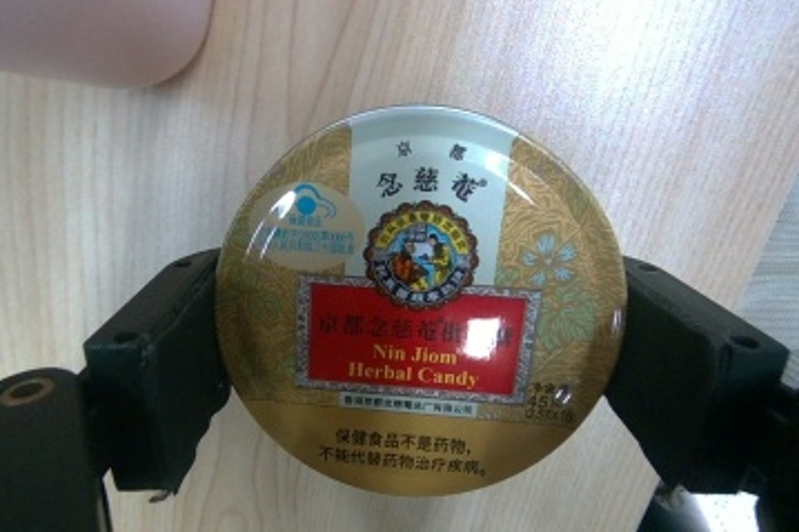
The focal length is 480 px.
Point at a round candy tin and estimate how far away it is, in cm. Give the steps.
Location: (423, 277)
Endpoints: (219, 300), (624, 300)
Span in the image = 624 - 219 = 405 px
Real span ≈ 6.8 cm
Depth = focal length · real span / span in the image = 480 · 6.8 / 405 = 8.1 cm
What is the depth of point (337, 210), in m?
0.077
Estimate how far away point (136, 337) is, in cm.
6.7
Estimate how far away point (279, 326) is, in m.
0.083
